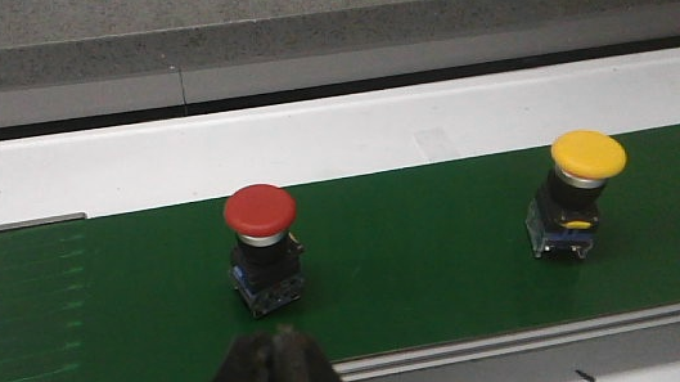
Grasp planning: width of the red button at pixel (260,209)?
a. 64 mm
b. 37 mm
b
